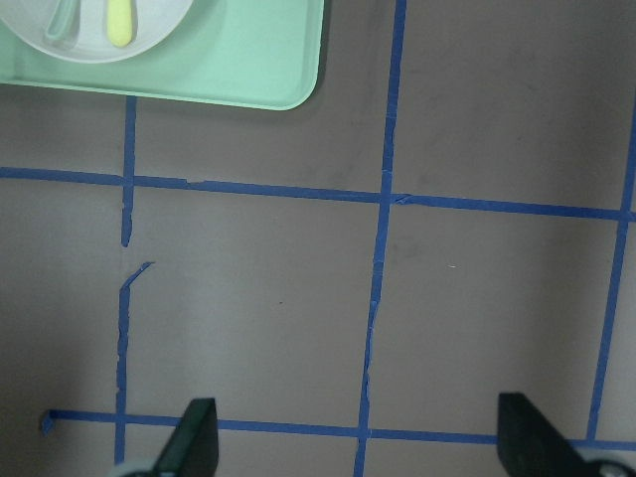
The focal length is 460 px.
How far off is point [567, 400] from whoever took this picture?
47.4 cm.
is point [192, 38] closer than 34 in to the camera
Yes.
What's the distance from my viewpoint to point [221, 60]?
42.4 cm.
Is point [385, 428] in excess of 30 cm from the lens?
Yes.
